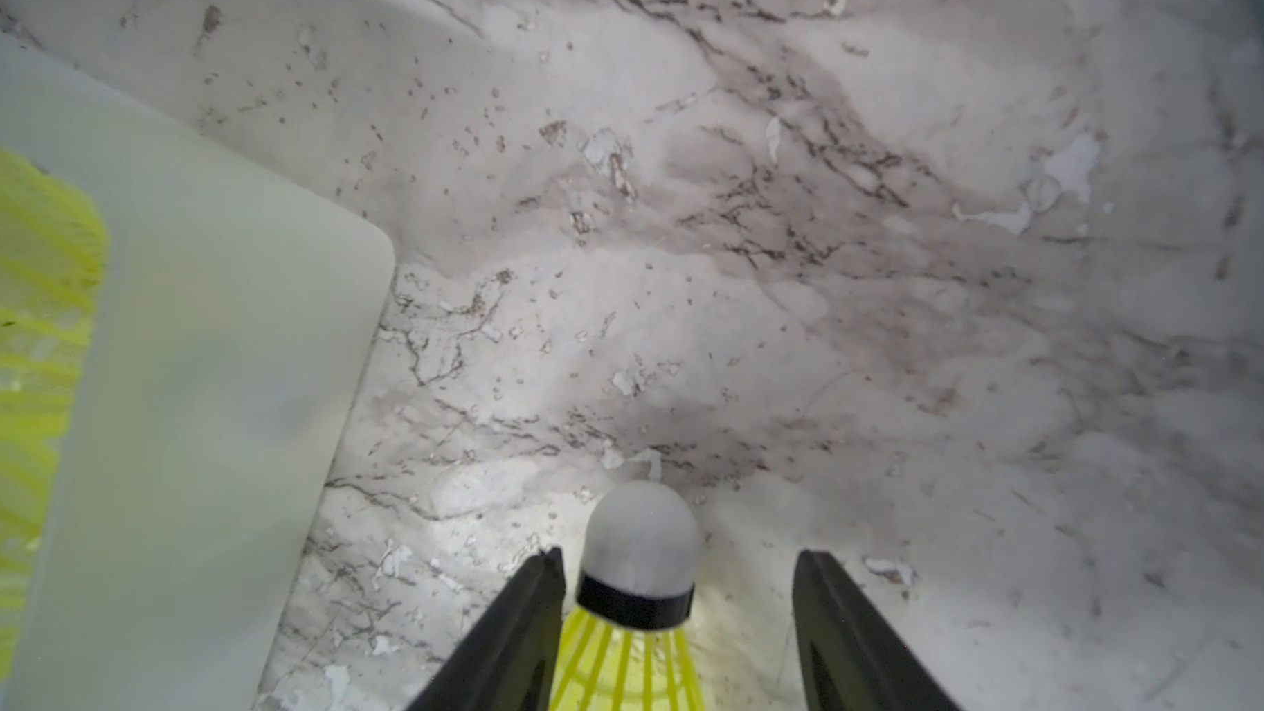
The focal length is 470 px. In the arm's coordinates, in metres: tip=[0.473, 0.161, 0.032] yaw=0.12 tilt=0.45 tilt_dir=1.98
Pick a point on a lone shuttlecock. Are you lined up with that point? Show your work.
Lone shuttlecock: pixel (637, 555)
Going straight down, the gripper lands at: (668, 586)
Offset right in the picture ≈ -0.006 m
Offset up in the picture ≈ 0.007 m
Picture right, in the arm's axes = (cos(yaw), sin(yaw)) = (cos(0.12), sin(0.12)) = (0.993, 0.120)
Picture up, in the arm's axes = (-sin(yaw), cos(yaw)) = (-0.120, 0.993)
Move = offset right * picture right + offset up * picture up = -0.006 * (0.993, 0.120) + 0.007 * (-0.120, 0.993) = (-0.007, 0.006) m
Target = tip + move = (0.473, 0.161) + (-0.007, 0.006) = (0.466, 0.167) m
Distance to move = sqrt((-0.007)^2 + 0.006^2) = 0.009 m
Lined up (within 0.02 m)? 0.009 < 0.02, so yes
